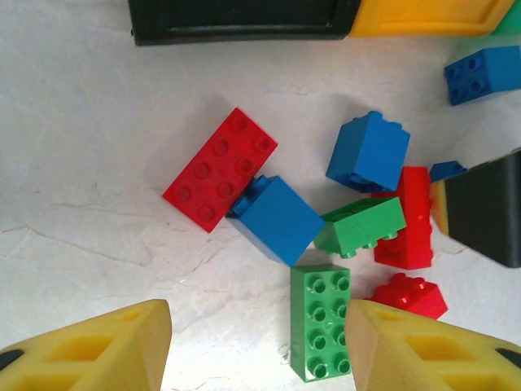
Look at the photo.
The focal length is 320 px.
<question>Starting at the long green brick at pixel 321,288 and applying the offset to the small blue studded plastic brick at pixel 491,71 twice, on which side of the small blue studded plastic brick at pixel 491,71 do you land, right or left?</question>
<answer>right</answer>
<question>If detections are sorted by top-left-origin y in descending order, which comes first, the small blue studded plastic brick at pixel 491,71 or the long green brick at pixel 321,288?</question>
<answer>the long green brick</answer>
<question>Tap the long green brick at pixel 321,288 on its side nearest the small blue studded plastic brick at pixel 491,71. Does it scoot right or left as the camera sees it?</question>
<answer>left</answer>
